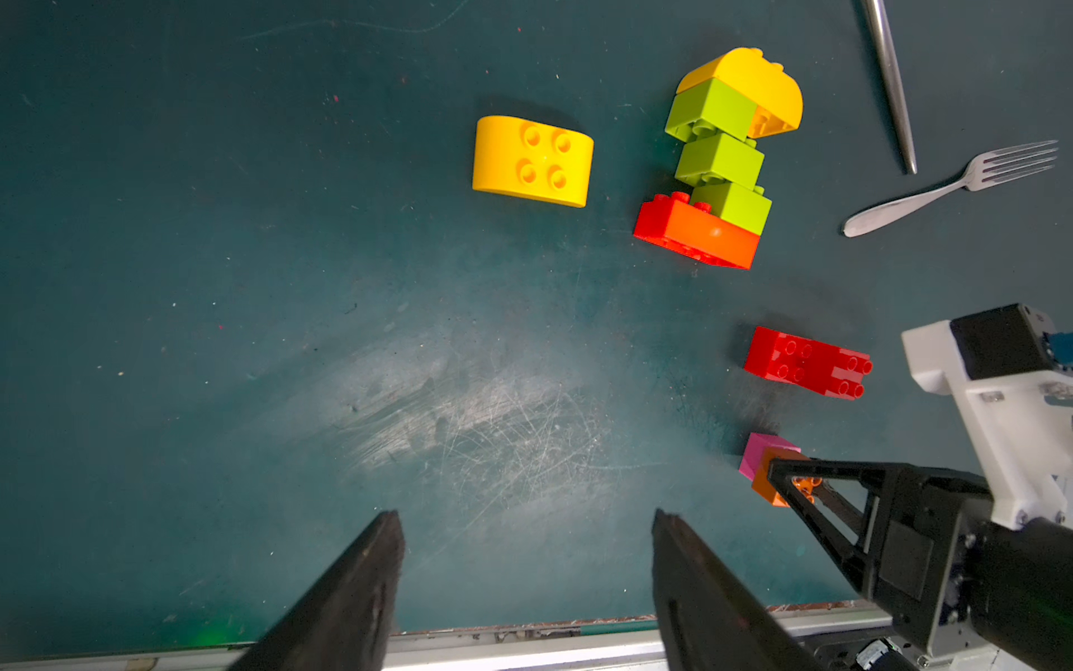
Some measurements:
<question>Looking at this photo, is the yellow brick near (531, 159) or the pink lego brick near (761, 441) farther from where the picture was taken?
1) the yellow brick 2) the pink lego brick</question>
<answer>2</answer>
<question>Measure the straight-line distance from the yellow brick near (531, 159) to the pink lego brick near (761, 441).
1) 26 cm 2) 16 cm</question>
<answer>1</answer>
<question>If you measured the yellow brick near (531, 159) with a tape, what would you get along its longest side?
1) 6 cm 2) 3 cm</question>
<answer>1</answer>
